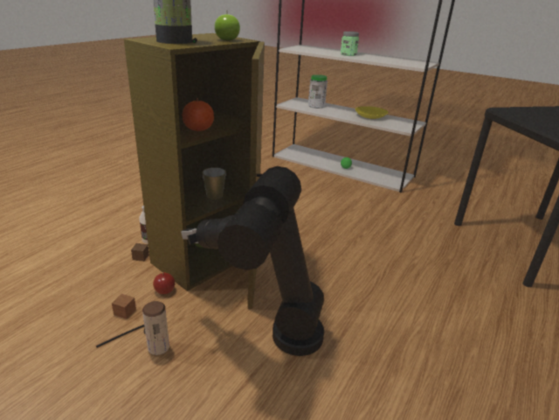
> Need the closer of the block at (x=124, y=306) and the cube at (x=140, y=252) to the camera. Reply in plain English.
The block sits closer.
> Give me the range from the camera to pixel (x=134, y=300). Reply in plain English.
Estimated at 1.15 m.
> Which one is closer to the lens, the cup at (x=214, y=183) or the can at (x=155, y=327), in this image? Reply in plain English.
That's the can.
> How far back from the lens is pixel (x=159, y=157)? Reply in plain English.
Roughly 1.10 m.
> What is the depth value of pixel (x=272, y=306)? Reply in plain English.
1.21 m, roughly.
